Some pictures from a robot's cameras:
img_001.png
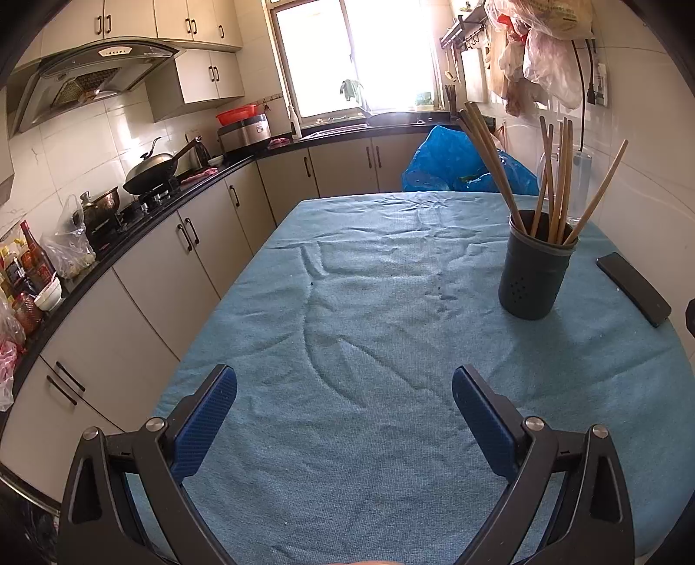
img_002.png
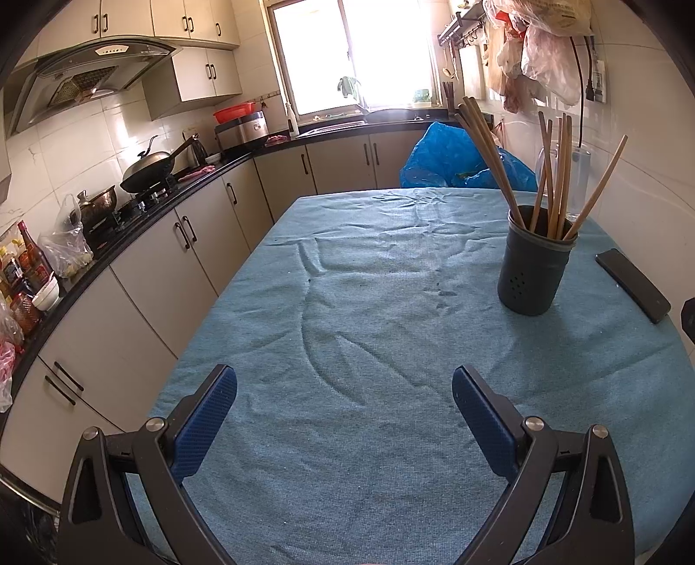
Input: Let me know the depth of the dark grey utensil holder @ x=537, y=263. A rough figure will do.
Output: 0.21 meters
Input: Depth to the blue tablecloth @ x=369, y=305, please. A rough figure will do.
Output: 0.31 meters
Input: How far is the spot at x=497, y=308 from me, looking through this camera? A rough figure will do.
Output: 0.27 meters
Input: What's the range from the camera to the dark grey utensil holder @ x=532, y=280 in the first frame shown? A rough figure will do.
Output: 0.22 meters
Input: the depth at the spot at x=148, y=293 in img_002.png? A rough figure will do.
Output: 0.78 meters
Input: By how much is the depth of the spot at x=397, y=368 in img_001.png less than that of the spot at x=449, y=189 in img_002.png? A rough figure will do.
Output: 0.30 meters
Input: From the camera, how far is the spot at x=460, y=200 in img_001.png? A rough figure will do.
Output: 0.51 meters
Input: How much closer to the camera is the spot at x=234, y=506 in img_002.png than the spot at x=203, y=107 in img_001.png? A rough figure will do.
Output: 1.24 meters
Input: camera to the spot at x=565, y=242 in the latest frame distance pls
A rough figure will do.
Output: 0.18 meters
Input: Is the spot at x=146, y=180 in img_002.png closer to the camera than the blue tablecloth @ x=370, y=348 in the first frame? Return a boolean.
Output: false
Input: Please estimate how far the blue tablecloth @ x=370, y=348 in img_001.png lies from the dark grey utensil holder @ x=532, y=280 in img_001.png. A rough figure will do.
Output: 0.18 meters
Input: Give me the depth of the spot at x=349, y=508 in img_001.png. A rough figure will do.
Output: 0.15 meters
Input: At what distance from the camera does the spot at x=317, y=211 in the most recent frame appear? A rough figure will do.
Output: 0.55 meters
